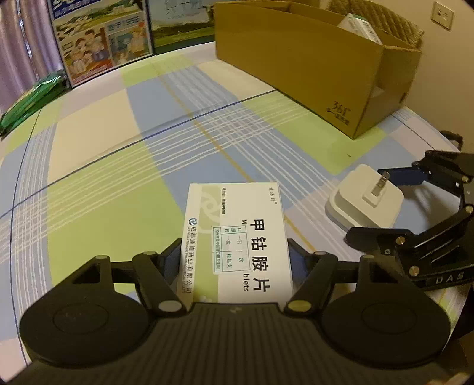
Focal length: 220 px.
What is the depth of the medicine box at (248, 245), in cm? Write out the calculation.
True size ≈ 6.7 cm
Edge pixels: (181, 245), (287, 245)
Apparent size = 287 - 181 = 106 px
Depth = focal length * true size / apparent size = 220 * 6.7 / 106 = 13.9 cm
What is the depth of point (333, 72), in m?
0.219
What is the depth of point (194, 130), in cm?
25.9
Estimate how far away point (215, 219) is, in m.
0.148
